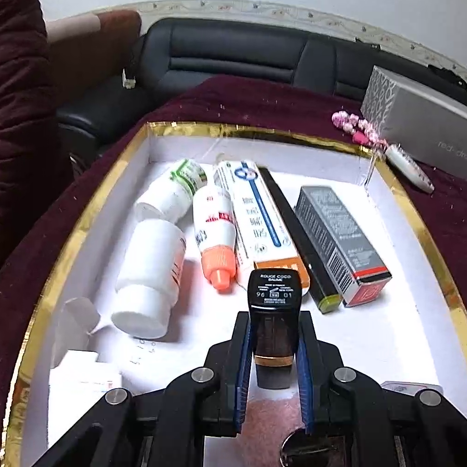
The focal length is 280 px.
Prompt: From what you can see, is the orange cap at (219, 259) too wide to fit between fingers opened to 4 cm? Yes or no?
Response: No.

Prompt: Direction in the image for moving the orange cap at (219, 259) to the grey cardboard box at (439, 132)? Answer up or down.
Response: up

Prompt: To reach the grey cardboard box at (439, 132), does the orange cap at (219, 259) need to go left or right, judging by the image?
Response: right

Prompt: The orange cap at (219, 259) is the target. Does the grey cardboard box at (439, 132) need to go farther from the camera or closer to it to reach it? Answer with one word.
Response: closer

